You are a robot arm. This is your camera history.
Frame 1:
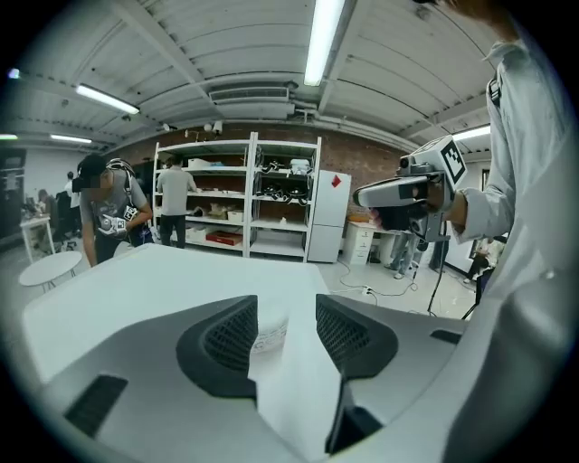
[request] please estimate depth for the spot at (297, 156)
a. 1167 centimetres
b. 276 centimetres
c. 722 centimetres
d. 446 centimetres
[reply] b. 276 centimetres
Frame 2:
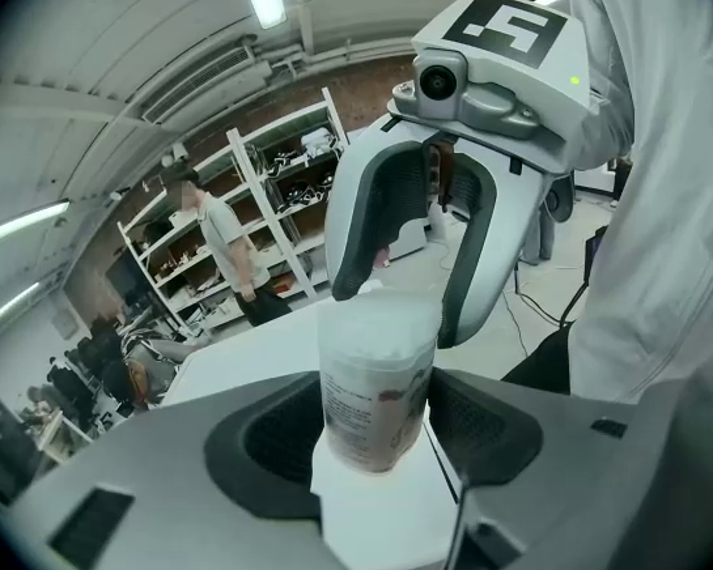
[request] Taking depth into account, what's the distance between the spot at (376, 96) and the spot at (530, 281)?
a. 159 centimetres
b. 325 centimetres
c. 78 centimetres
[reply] b. 325 centimetres
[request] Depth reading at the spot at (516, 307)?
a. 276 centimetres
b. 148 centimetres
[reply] b. 148 centimetres
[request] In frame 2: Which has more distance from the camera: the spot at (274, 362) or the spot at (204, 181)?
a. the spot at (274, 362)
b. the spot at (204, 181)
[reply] b. the spot at (204, 181)
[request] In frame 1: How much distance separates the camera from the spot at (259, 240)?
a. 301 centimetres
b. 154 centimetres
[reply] a. 301 centimetres
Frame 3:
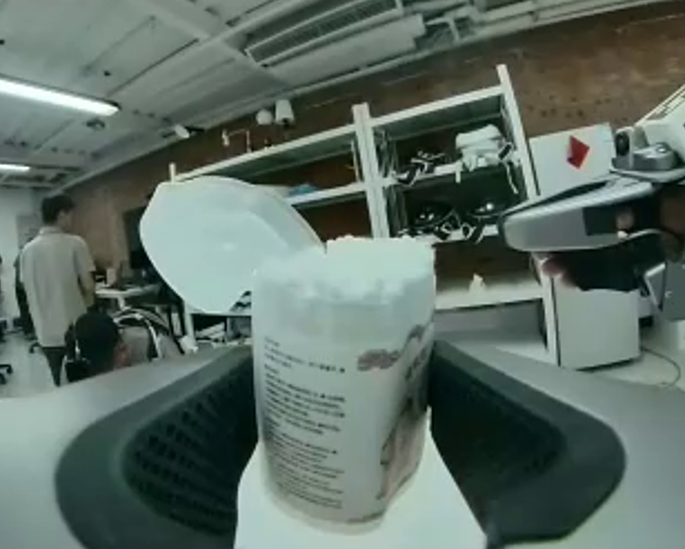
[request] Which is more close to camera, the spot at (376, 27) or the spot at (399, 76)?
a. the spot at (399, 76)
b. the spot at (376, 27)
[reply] b. the spot at (376, 27)
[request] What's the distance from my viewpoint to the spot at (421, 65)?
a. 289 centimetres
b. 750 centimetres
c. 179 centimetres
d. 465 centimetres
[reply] a. 289 centimetres
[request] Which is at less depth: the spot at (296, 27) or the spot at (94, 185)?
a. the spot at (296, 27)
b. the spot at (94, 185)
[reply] a. the spot at (296, 27)
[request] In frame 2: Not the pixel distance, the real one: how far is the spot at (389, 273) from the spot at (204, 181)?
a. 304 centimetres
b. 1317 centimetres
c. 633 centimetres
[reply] a. 304 centimetres
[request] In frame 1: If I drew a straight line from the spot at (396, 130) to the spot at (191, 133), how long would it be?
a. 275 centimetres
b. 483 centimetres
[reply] b. 483 centimetres
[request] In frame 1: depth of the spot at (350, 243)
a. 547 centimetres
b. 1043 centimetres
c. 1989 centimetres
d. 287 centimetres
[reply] d. 287 centimetres
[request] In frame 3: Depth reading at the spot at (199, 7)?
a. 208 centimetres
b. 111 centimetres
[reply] a. 208 centimetres
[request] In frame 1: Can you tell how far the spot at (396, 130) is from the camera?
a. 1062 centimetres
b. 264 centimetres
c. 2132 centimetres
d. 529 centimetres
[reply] b. 264 centimetres
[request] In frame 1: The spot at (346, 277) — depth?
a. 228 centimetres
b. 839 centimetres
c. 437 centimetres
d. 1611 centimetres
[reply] a. 228 centimetres
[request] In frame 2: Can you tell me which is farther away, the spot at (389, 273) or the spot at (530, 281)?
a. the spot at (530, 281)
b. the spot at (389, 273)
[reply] b. the spot at (389, 273)
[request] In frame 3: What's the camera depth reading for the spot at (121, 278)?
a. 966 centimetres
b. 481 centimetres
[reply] b. 481 centimetres
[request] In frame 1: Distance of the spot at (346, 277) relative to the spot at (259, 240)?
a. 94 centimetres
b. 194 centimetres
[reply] b. 194 centimetres
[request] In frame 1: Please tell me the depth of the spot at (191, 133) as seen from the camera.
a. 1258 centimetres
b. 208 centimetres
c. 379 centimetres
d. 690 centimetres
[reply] b. 208 centimetres
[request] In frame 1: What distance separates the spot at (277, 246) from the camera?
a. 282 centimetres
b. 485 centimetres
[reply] a. 282 centimetres
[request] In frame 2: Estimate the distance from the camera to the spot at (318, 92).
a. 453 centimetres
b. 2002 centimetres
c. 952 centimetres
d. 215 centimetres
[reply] d. 215 centimetres
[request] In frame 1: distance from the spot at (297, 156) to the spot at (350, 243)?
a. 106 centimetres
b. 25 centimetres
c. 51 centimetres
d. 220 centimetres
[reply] d. 220 centimetres
